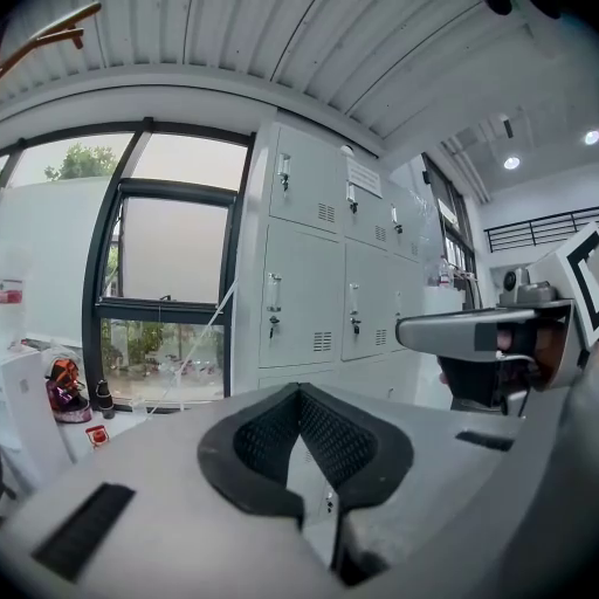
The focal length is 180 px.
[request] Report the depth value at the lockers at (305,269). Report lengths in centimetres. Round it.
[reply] 55 cm
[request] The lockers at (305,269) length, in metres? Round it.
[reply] 0.44 m
